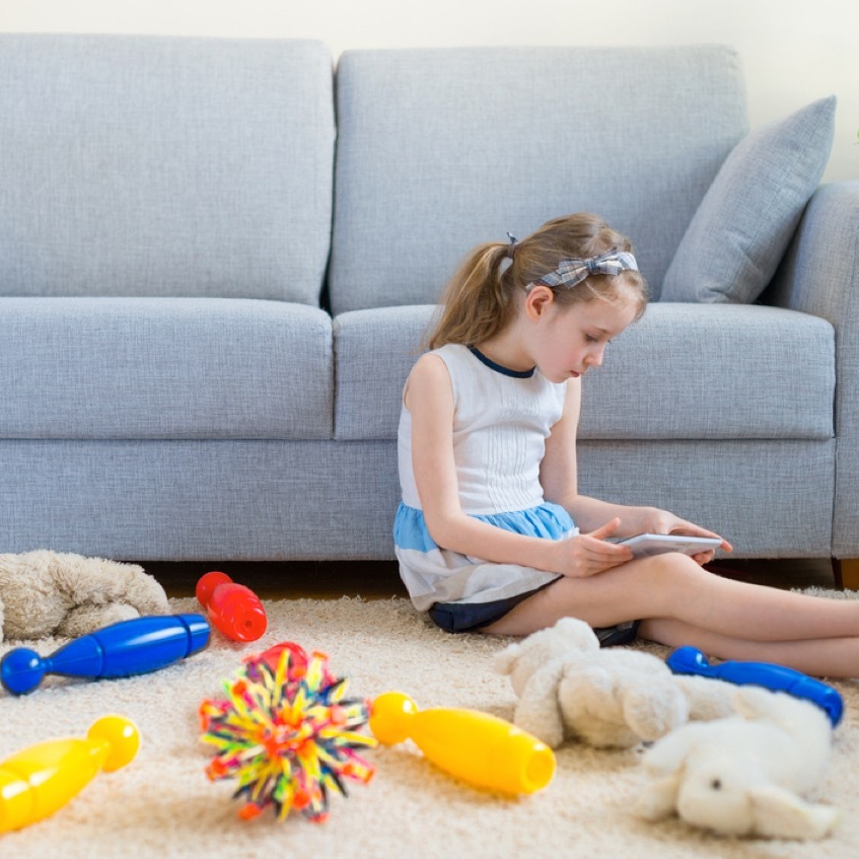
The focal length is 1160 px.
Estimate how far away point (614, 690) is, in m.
1.128
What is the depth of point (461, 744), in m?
1.032
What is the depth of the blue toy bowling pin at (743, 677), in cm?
121.8
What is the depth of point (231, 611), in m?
1.526
